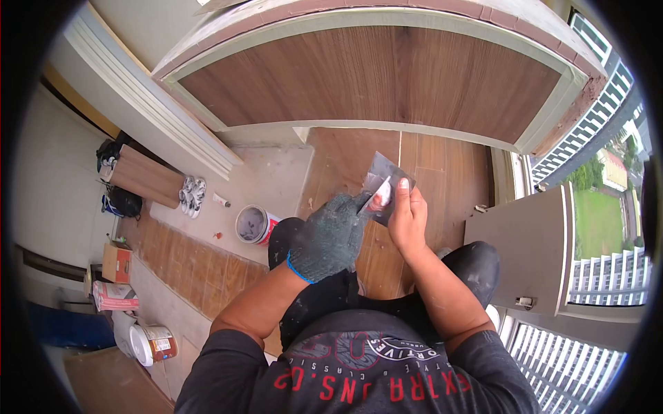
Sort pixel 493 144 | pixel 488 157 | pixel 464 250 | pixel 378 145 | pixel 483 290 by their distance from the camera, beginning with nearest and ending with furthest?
pixel 493 144 → pixel 483 290 → pixel 464 250 → pixel 378 145 → pixel 488 157

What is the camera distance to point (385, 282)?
2.732 ft

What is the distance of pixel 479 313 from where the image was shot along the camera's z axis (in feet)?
0.92

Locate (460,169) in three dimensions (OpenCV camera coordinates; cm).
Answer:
(59.1, -18.5, 86.5)

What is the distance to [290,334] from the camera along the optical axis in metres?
0.46

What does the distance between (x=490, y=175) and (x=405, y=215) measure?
804 mm

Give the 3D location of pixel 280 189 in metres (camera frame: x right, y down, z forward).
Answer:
(-0.286, -0.099, 1.056)

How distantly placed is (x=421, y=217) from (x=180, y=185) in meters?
1.58

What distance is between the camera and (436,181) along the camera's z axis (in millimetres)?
890

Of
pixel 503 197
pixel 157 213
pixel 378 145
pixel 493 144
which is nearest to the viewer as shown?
pixel 493 144

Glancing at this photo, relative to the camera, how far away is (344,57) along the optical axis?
218 millimetres

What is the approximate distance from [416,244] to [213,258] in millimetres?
1149

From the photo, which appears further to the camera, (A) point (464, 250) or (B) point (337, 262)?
(A) point (464, 250)

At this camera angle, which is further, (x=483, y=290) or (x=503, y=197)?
(x=503, y=197)

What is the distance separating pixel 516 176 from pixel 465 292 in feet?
2.04

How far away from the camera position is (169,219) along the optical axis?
1239mm

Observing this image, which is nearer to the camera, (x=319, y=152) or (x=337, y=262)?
(x=337, y=262)

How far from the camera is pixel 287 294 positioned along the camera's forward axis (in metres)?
0.32

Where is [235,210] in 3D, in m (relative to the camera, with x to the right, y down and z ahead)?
(-0.554, 0.010, 1.081)

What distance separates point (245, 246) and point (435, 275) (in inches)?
37.85

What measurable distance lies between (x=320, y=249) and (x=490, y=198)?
89.4 centimetres

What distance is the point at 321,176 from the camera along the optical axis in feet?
3.34

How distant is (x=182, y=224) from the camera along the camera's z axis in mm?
1191
